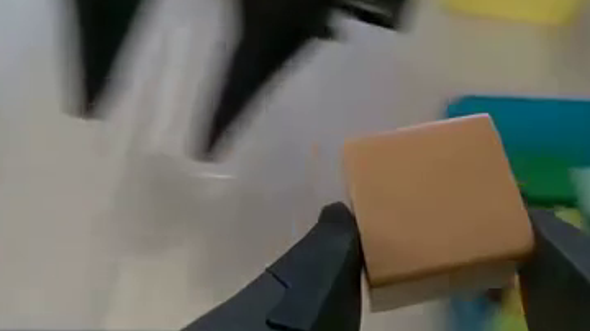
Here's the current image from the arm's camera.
Hey, how wide's the tan cube at (433, 192)?
Approximately 1.2 inches.
